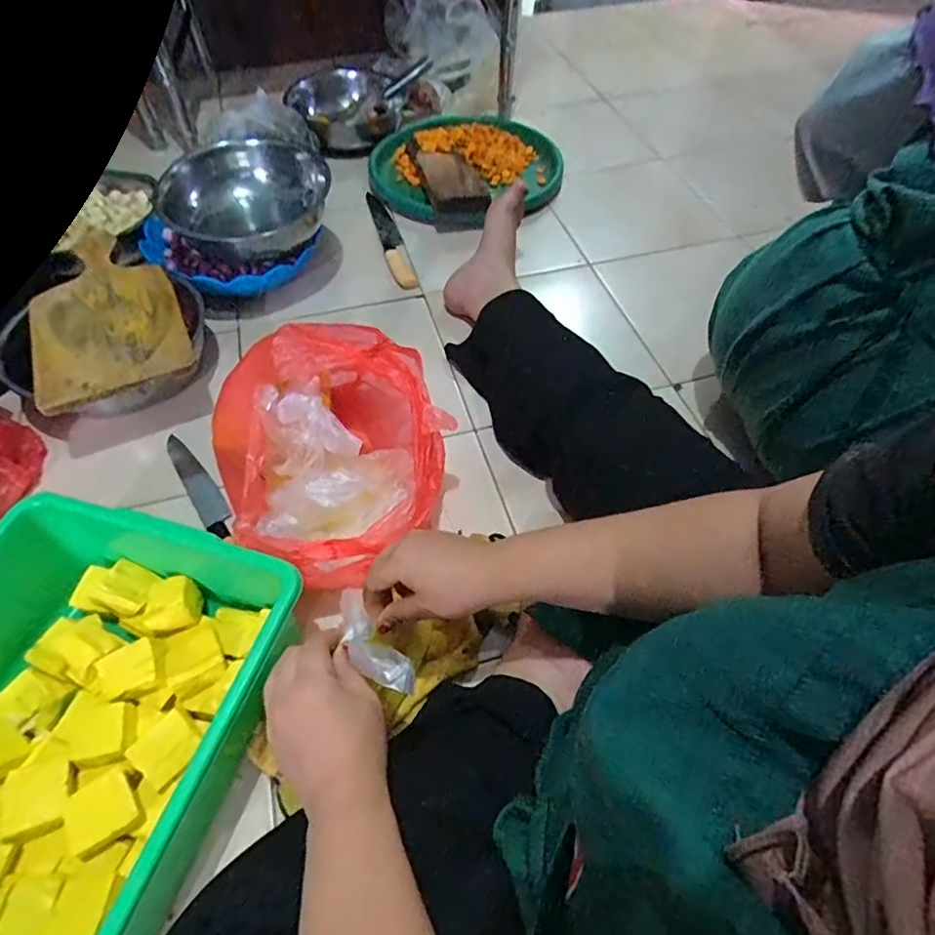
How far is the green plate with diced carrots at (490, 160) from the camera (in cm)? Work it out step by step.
Edge pixels: (368, 171), (564, 171)
True size across the view: about 38.4 cm
Apparent size = 564 - 368 = 196 px
Focal length: about 550 px
Distance from the camera = focal length * true size / apparent size = 550 * 38.4 / 196 = 107.8 cm
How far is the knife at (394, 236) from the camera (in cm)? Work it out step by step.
Edge pixels: (371, 192), (409, 290)
True size across the view: about 18.6 cm
Apparent size = sqrt((409 - 371)^2 + (290 - 192)^2) = 105 px
Distance from the camera = focal length * true size / apparent size = 550 * 18.6 / 105 = 97.4 cm
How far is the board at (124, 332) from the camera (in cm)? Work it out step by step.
Edge pixels: (34, 401), (194, 346)
True size across the view: about 22.7 cm
Apparent size = sqrt((194 - 34)^2 + (401 - 346)^2) = 169 px
Distance from the camera = focal length * true size / apparent size = 550 * 22.7 / 169 = 73.9 cm
